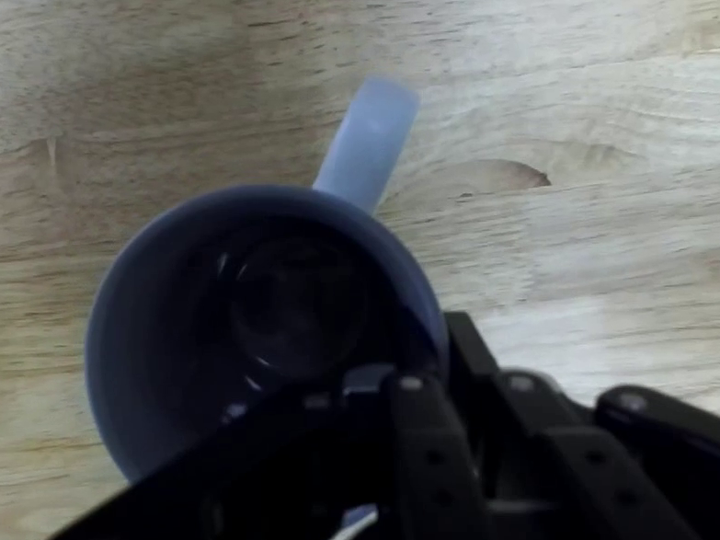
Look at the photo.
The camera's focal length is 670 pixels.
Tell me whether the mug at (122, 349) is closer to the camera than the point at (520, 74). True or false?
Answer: true
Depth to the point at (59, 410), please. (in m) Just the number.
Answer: 0.303
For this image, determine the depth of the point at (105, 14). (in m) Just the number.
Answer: 0.304
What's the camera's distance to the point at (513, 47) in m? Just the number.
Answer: 0.308
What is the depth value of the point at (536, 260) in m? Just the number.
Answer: 0.308
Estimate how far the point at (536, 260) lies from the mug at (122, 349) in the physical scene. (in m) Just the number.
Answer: 0.202
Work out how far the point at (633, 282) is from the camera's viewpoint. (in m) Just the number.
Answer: 0.309
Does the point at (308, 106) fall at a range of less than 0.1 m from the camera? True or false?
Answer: false
